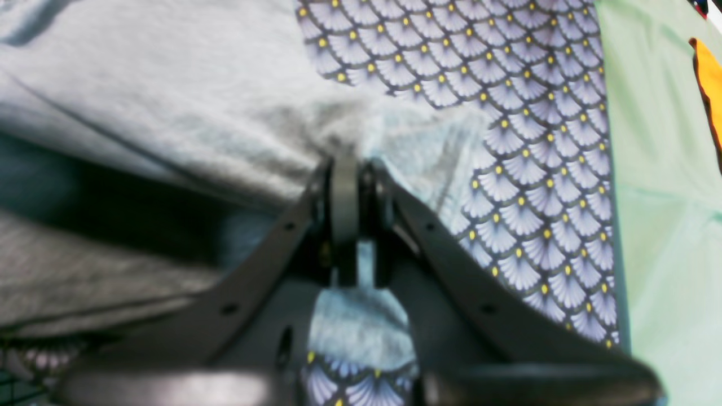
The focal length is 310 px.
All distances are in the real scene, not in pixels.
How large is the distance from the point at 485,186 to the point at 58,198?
0.804ft

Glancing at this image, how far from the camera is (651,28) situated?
383 mm

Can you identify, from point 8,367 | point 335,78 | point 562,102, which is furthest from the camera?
point 562,102

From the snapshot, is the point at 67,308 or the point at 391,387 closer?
the point at 67,308

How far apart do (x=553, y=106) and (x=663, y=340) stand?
0.21m

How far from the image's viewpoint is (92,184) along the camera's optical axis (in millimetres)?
137

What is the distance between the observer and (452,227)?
0.699 feet

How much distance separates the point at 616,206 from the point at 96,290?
1.142 feet

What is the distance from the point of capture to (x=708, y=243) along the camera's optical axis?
0.988 ft

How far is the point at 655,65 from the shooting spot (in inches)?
14.23

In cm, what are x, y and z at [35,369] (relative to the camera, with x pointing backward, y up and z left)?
(-11.9, -6.6, 12.9)

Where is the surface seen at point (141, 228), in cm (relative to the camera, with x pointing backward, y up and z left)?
(-14.0, -1.1, 10.0)

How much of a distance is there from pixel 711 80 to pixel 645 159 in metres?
0.24

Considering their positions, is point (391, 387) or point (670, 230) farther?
point (670, 230)

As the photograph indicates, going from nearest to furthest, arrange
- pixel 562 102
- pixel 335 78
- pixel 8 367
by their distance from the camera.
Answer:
1. pixel 8 367
2. pixel 335 78
3. pixel 562 102

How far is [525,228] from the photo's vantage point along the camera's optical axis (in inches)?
9.04

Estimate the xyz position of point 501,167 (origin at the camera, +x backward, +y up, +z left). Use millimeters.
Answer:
(-238, 28, -107)

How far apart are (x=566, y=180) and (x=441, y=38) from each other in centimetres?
15.5

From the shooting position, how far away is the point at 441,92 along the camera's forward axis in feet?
0.80

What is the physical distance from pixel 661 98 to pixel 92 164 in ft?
1.69

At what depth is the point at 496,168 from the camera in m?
0.24

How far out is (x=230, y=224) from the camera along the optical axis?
148mm

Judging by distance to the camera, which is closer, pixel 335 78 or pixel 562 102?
pixel 335 78
